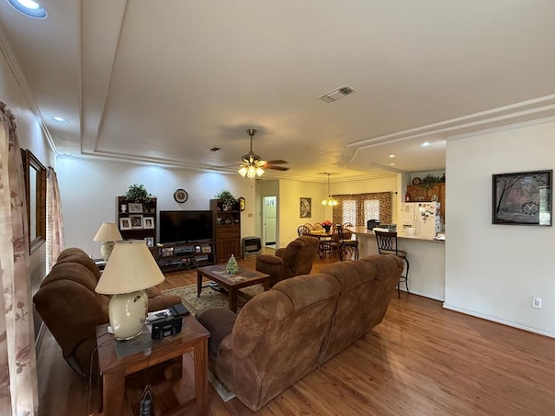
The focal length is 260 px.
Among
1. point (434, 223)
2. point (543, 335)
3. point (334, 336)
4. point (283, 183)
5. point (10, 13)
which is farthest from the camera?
point (283, 183)

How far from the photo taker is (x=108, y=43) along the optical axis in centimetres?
181

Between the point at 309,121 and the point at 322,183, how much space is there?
7233mm

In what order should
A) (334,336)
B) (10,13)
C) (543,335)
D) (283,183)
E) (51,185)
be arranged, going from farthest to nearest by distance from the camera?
(283,183) > (51,185) > (543,335) > (334,336) > (10,13)

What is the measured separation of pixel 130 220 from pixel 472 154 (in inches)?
262

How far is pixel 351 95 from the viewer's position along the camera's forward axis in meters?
2.70

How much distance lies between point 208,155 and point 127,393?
4395 mm

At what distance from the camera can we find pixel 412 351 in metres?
2.80

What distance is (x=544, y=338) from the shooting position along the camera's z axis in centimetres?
314

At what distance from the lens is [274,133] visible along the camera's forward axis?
13.1 feet

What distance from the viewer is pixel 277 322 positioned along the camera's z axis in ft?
5.45

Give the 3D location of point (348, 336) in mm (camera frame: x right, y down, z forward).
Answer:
(740, 1344, 2693)

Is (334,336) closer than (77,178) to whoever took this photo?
Yes

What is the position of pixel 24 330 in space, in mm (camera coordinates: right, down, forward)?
(-1644, 794, 1637)

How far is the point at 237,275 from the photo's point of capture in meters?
4.08

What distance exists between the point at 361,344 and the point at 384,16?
304 centimetres

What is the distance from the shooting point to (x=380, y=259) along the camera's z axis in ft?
8.75

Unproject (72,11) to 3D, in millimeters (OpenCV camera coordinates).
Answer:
(-1170, -1118, 1471)

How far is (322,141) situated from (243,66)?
2.56 meters

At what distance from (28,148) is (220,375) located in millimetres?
3023

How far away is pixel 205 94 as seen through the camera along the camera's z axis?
2.68 m

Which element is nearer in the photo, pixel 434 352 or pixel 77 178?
pixel 434 352

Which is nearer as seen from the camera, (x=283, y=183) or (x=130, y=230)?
(x=130, y=230)
